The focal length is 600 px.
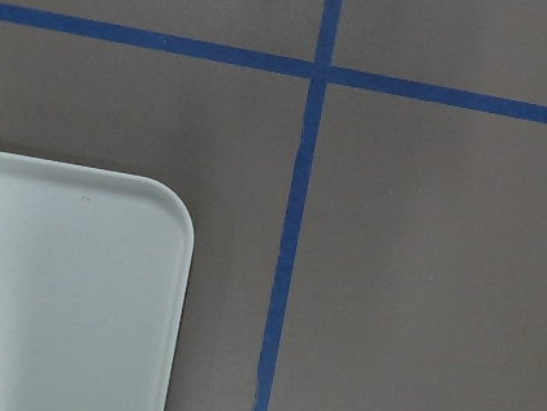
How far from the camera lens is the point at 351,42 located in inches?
13.98

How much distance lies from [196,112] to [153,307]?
11.5 centimetres

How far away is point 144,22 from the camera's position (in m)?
0.350

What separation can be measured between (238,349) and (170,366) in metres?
0.039

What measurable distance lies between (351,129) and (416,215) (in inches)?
2.51

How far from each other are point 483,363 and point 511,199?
0.323 feet

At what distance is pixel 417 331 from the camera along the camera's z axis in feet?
1.157

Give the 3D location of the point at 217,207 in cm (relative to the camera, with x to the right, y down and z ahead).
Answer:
(-3.2, 0.1, 34.9)

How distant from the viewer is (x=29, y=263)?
1.117ft

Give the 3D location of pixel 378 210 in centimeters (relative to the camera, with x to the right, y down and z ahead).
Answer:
(6.2, 0.3, 35.3)

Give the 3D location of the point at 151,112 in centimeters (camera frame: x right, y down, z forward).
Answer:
(-7.1, -5.4, 34.9)

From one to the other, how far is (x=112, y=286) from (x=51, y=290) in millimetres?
34

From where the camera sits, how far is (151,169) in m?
0.348

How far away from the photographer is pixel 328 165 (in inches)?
13.89

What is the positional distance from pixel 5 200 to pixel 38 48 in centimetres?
9.0

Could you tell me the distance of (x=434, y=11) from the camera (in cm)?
35.7

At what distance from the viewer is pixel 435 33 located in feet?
1.172

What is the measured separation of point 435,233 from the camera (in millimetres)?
354
